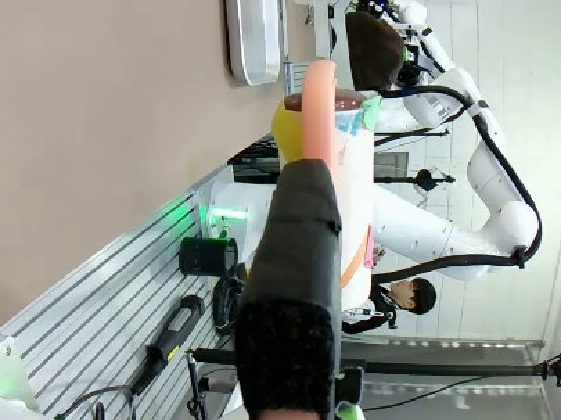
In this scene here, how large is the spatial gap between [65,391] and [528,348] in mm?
4617

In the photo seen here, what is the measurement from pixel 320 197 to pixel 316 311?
4.7 centimetres

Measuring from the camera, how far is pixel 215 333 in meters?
1.184

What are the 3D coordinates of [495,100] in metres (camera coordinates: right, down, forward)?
(1.717, -0.891, 3.731)

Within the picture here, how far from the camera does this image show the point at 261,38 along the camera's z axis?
995 mm

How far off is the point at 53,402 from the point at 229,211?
24.52 inches

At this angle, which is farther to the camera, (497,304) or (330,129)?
(497,304)

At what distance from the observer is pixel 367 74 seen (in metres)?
0.975

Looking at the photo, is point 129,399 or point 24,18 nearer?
point 24,18

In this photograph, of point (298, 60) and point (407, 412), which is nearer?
point (298, 60)

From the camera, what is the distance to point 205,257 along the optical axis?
1.002m

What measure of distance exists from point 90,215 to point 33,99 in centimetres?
12.8

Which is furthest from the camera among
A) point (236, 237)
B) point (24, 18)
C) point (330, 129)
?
point (236, 237)

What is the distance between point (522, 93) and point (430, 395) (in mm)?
2525

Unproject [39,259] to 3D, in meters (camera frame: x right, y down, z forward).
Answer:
(-0.191, 0.038, 0.367)

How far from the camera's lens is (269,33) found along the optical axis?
1.041 m

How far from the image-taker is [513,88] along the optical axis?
144.25 inches

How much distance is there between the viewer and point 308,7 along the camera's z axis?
2.550 metres

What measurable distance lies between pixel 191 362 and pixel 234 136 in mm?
387

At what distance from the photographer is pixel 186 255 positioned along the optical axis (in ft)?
3.261

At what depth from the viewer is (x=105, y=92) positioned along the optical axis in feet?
1.504

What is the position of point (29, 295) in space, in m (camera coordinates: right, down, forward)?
(-0.195, 0.065, 0.354)

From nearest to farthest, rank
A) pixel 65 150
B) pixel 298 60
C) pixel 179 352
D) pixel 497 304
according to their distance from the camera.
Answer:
1. pixel 65 150
2. pixel 179 352
3. pixel 298 60
4. pixel 497 304
